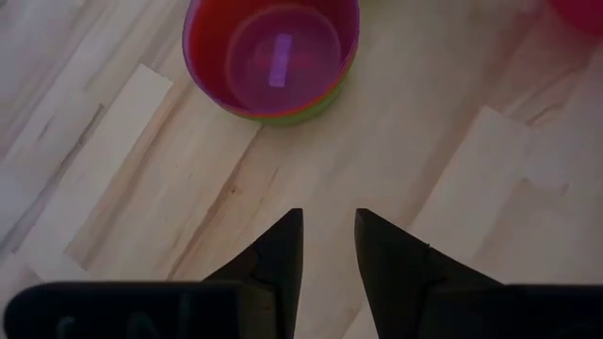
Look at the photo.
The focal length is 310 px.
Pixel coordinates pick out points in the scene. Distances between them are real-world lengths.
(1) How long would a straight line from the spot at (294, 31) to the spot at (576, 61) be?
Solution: 21.5cm
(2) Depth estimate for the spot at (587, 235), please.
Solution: 20.8cm
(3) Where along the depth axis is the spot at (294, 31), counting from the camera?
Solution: 25.0cm
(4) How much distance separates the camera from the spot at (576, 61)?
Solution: 22.5cm
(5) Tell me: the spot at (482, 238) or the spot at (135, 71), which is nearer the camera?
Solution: The spot at (482, 238)
